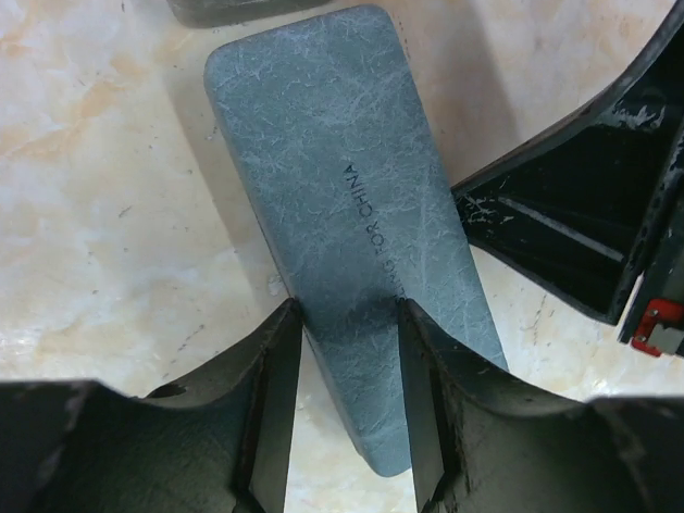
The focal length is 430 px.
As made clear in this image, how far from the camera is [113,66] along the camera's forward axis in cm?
14.9

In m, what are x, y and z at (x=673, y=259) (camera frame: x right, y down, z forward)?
(0.082, 0.001, 0.103)

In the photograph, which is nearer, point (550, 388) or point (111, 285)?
point (111, 285)

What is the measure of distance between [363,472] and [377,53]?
17.1 centimetres

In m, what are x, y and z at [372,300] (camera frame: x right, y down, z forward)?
(0.010, 0.015, 0.146)

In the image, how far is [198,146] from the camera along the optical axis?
159mm

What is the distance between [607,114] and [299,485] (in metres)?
0.176

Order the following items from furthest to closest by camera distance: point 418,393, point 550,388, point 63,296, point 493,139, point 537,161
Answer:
1. point 550,388
2. point 493,139
3. point 63,296
4. point 537,161
5. point 418,393

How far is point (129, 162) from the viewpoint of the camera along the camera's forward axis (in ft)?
0.503

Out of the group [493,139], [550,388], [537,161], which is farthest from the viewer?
[550,388]

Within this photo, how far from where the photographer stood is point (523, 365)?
208 mm

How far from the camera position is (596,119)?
10.8 centimetres

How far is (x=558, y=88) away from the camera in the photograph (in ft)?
0.656

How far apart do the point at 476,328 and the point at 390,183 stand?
0.208 ft

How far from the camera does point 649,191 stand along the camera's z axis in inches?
4.17

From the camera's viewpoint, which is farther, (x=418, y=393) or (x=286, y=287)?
(x=286, y=287)

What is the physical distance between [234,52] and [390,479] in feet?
0.605

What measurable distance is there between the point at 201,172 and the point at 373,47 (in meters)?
0.076

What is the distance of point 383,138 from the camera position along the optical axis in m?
0.143

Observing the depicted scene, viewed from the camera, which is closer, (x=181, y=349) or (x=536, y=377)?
(x=181, y=349)

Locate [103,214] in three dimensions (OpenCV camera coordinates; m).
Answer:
(-0.085, -0.015, 0.152)

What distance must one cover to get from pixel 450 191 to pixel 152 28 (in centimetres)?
12.2

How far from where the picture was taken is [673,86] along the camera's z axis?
3.68 inches
